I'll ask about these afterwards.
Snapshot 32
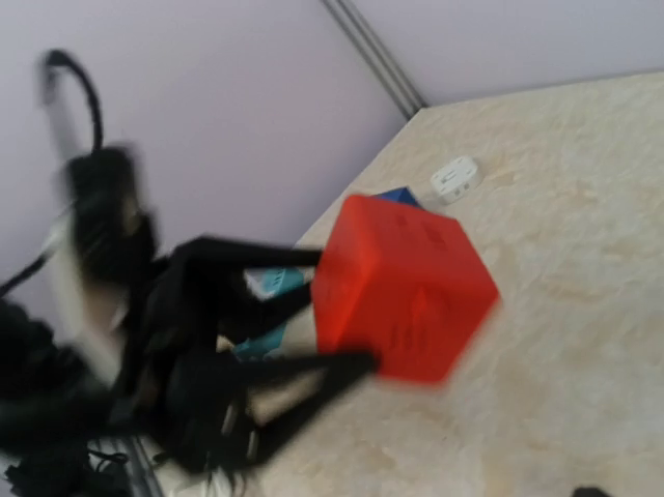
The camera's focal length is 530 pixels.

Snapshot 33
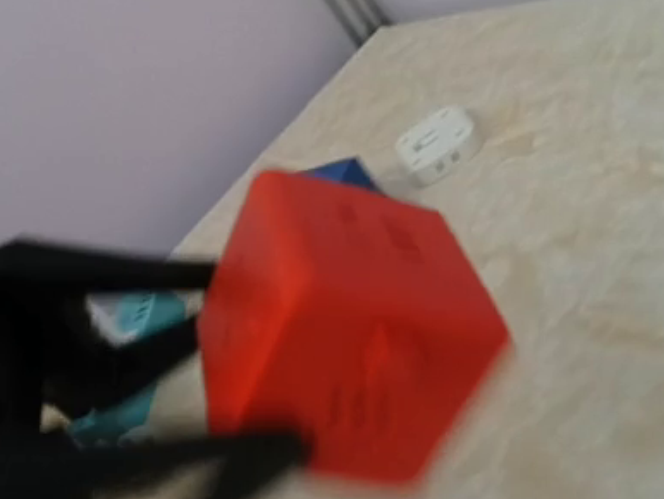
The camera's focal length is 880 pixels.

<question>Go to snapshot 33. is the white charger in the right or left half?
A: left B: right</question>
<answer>B</answer>
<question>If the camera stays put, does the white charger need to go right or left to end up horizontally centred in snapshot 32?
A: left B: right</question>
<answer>A</answer>
